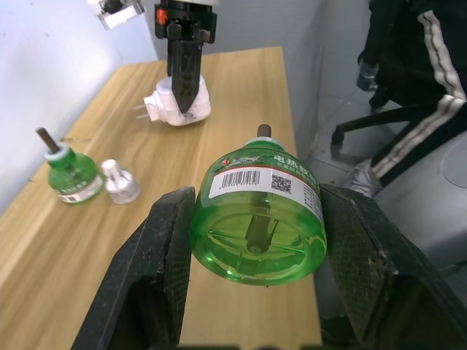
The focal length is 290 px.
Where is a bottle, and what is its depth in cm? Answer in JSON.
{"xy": [258, 235], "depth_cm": 8.5}
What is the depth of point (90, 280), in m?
0.23
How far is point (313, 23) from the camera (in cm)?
80.7
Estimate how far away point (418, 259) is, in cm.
6.0
